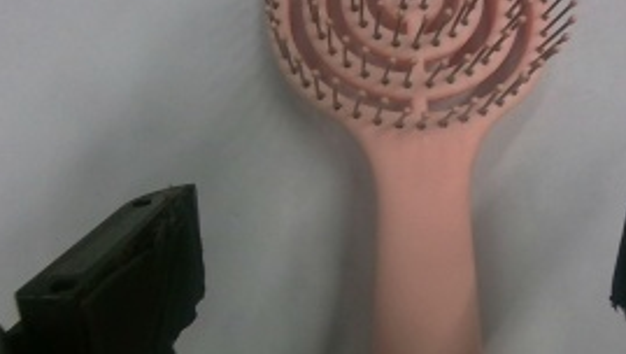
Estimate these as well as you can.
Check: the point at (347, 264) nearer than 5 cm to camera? No.
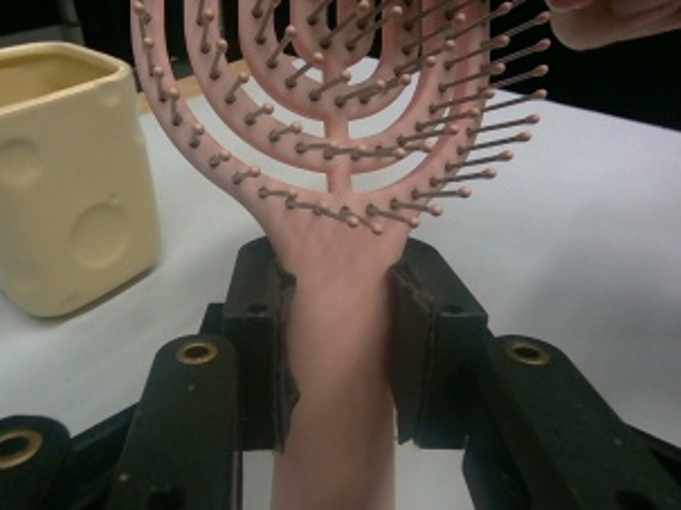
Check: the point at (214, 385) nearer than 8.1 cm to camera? Yes.
